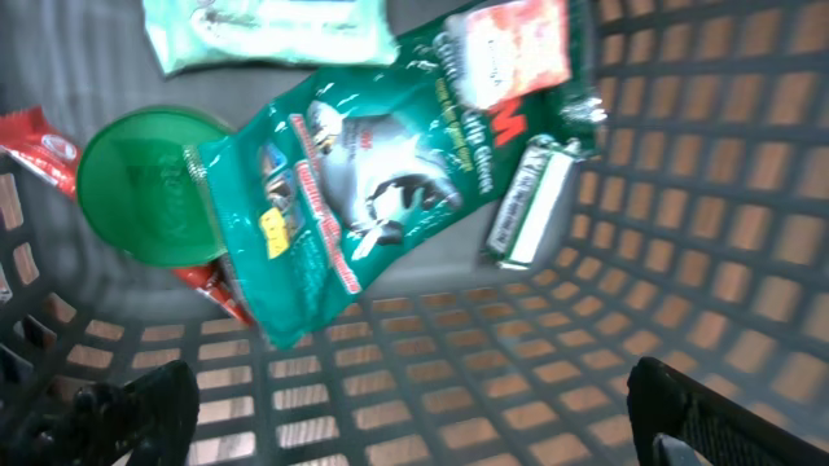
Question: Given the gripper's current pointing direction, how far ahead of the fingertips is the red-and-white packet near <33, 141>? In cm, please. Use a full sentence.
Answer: The along-axis distance from the fingertips to the red-and-white packet near <33, 141> works out to 12.6 cm.

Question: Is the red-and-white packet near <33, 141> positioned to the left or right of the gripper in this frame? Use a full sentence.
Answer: The red-and-white packet near <33, 141> is positioned to the gripper's left.

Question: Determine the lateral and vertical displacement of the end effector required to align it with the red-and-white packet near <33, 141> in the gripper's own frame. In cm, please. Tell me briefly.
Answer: Go 18.2 cm to the left and 2.4 cm up.

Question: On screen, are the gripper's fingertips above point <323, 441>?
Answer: Yes.

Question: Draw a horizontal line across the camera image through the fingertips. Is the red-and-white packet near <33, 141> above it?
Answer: Yes.

